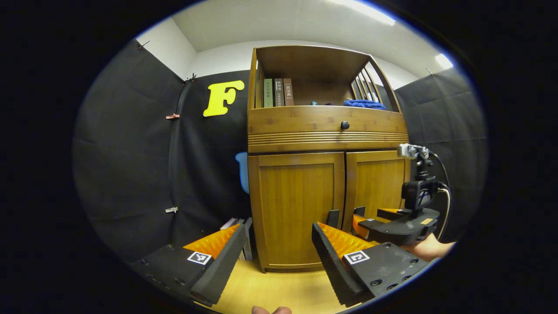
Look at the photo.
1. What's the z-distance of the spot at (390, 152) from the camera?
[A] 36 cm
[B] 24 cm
[A] 36 cm
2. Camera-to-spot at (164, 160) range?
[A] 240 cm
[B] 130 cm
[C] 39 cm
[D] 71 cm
[D] 71 cm
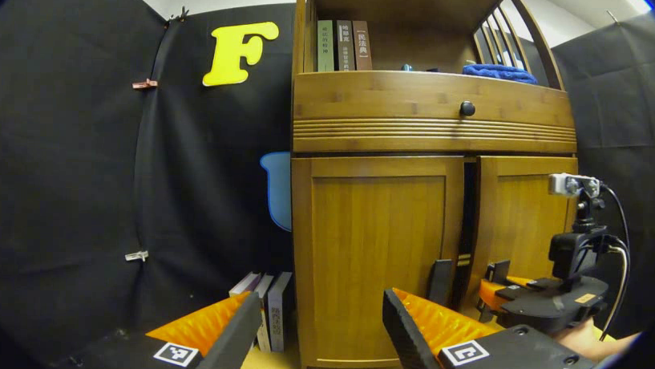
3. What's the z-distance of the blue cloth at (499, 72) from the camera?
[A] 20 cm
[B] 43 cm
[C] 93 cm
[B] 43 cm
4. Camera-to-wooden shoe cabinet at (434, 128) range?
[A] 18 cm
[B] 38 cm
[B] 38 cm
